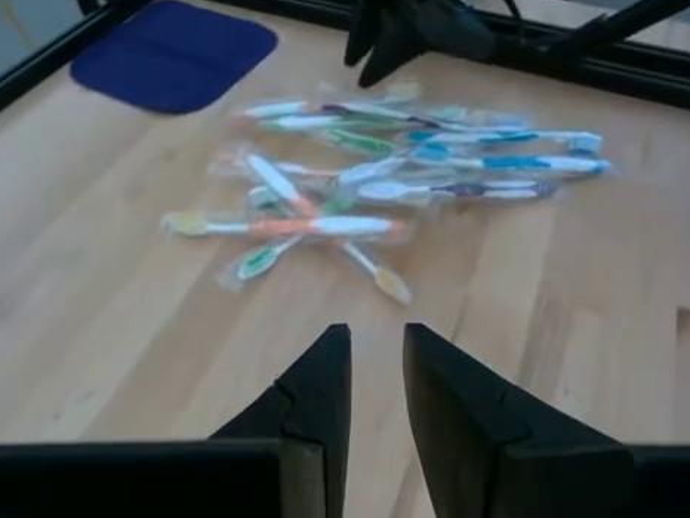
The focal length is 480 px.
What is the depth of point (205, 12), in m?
0.59
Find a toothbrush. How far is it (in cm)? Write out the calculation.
Pixel: (182, 222)
Edges: (162, 222), (406, 228)
Span in pixels = √((406 − 162)² + (228 − 222)²) = 244 px
True span ≈ 19.7 cm
Depth = focal length × true span ÷ span in pixels = 480 × 19.7 ÷ 244 = 38.8 cm
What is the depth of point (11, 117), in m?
0.47
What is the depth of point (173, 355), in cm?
32.0
